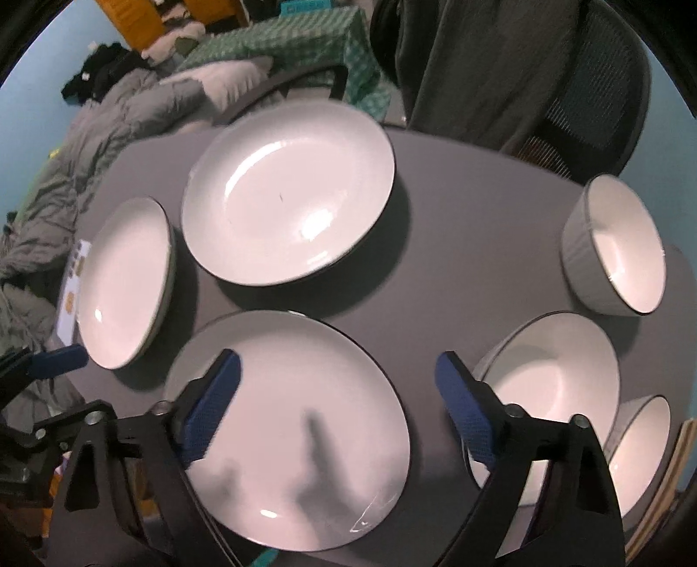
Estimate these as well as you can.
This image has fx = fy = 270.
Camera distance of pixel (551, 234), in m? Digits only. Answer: 0.161
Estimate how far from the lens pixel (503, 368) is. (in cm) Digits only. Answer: 13.7
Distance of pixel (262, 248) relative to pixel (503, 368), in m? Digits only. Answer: 0.181
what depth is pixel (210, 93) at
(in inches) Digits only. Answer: 25.6
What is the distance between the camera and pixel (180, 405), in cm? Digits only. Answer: 6.8
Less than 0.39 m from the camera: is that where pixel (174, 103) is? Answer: no
